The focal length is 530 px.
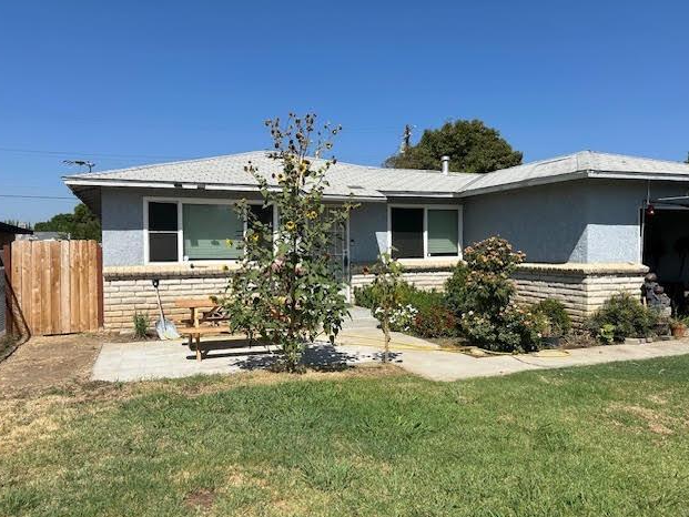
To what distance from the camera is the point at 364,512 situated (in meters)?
3.35

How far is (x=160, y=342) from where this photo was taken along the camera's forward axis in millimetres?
9611

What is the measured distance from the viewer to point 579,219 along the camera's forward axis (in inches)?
409

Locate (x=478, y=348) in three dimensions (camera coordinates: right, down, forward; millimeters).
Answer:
(2246, 1513, 8921)

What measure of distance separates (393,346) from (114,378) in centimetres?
442

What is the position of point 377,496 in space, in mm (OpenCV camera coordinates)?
(221, 1582, 3544)

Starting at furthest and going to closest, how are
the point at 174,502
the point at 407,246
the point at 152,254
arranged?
the point at 407,246 → the point at 152,254 → the point at 174,502

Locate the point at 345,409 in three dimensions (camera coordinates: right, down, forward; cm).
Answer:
(1, 154, 540)

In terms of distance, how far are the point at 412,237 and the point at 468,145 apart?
22458mm

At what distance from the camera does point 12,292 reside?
10.2 m

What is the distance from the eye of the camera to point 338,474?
12.7ft

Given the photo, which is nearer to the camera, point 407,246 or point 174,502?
point 174,502

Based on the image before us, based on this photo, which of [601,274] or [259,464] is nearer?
[259,464]

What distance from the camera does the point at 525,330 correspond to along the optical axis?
28.6ft

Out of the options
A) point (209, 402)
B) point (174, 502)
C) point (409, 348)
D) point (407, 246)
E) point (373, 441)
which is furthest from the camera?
point (407, 246)

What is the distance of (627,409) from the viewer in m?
5.52

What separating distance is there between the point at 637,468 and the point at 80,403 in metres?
5.31

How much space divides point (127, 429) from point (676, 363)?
7383 millimetres

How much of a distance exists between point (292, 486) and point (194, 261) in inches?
333

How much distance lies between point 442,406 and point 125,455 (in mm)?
3021

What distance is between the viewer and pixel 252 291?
6.76 meters

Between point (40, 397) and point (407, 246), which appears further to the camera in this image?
point (407, 246)

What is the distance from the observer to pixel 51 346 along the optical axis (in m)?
9.30
